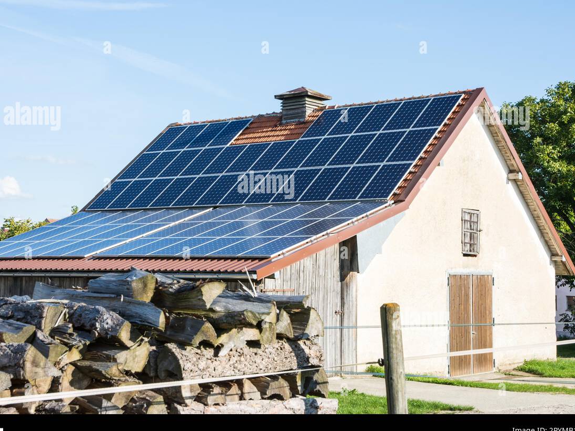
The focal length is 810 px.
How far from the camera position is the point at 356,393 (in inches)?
597

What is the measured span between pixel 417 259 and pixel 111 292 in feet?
36.2

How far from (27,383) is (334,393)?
24.4ft

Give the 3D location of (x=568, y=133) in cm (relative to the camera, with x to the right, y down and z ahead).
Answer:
(1114, -324, 3260)

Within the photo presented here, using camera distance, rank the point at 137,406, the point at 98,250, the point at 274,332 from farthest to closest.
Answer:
1. the point at 98,250
2. the point at 274,332
3. the point at 137,406

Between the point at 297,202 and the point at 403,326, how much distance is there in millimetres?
4362

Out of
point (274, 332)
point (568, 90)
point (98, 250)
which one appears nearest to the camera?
point (274, 332)

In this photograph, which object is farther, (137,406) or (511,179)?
(511,179)

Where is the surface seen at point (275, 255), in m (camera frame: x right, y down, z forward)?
(-0.24, 0.78, 15.83)

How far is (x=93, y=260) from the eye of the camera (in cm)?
1866

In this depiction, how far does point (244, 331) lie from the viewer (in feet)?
35.2

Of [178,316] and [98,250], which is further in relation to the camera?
[98,250]

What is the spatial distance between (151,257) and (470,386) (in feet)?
24.6

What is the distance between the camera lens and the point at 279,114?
1050 inches

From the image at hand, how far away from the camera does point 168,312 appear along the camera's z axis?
10.6 m

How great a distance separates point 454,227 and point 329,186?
3519mm

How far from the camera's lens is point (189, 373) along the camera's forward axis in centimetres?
983

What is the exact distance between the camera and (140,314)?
9980 millimetres

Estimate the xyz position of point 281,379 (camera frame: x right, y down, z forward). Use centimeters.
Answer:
(-8, 224, 1115)

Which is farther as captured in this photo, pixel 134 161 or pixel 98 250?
pixel 134 161

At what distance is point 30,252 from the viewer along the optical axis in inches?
812

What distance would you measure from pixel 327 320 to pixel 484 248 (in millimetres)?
7100

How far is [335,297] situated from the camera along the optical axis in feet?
58.2
